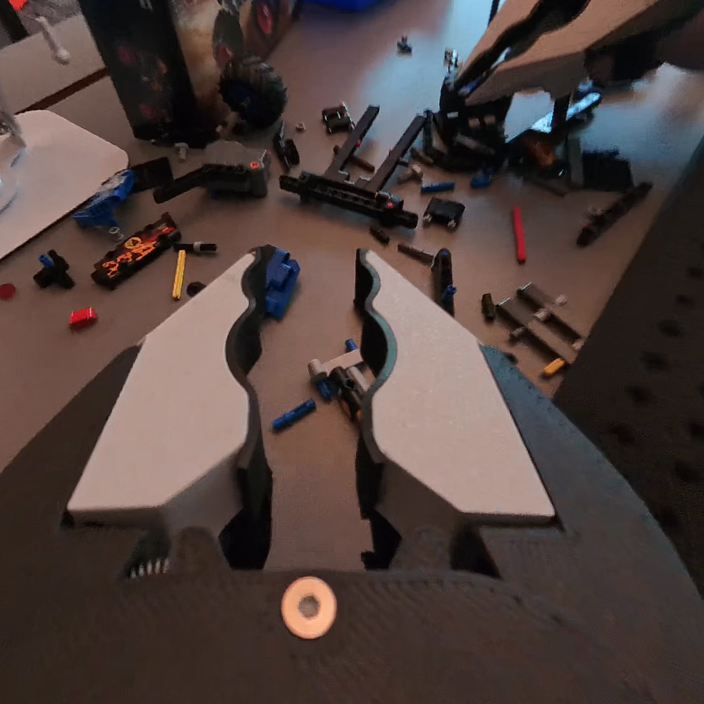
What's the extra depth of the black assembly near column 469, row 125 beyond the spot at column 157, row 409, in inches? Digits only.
9.9

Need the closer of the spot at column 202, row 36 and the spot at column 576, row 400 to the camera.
spot at column 576, row 400

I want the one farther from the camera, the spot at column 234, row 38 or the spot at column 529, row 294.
spot at column 234, row 38

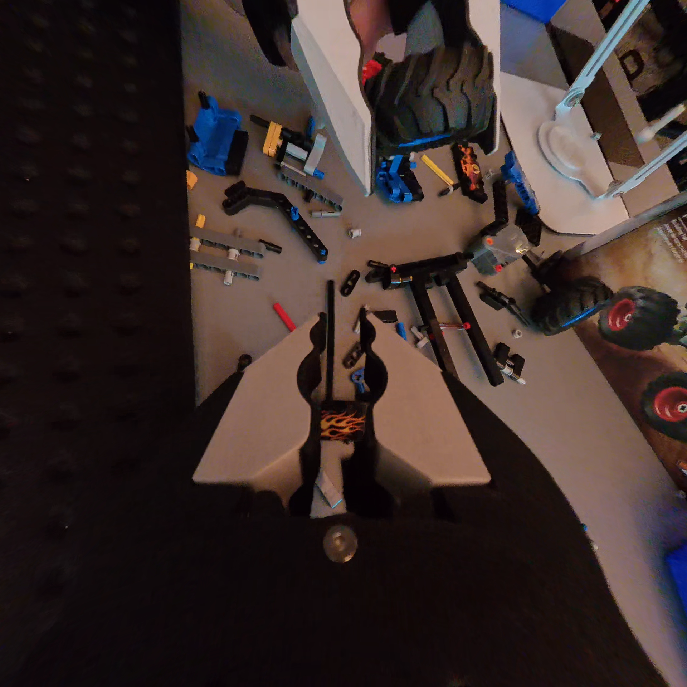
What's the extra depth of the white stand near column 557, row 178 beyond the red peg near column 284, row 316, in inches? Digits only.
5.8

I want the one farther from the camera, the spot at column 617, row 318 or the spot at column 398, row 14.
spot at column 617, row 318

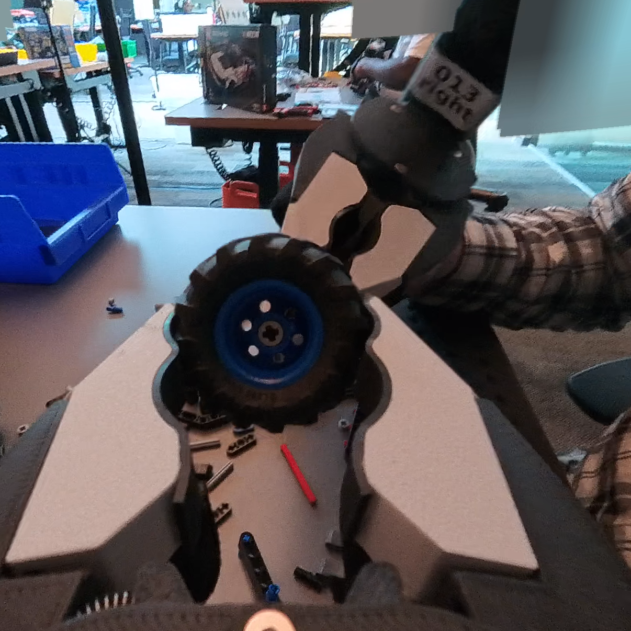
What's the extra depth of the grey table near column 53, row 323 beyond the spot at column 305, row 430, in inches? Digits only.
3.7

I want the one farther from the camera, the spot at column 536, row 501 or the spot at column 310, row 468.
spot at column 310, row 468

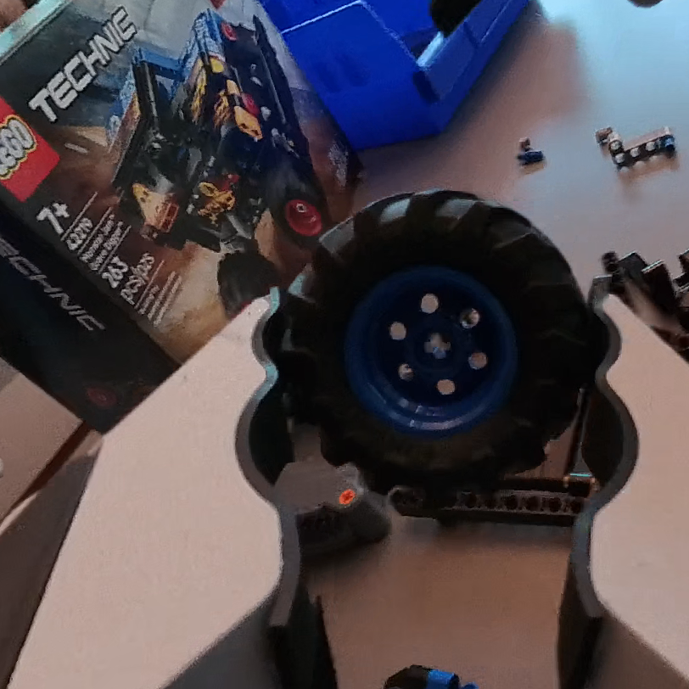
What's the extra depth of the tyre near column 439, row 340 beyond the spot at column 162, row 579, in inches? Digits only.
1.8

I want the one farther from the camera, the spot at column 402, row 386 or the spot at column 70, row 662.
spot at column 402, row 386

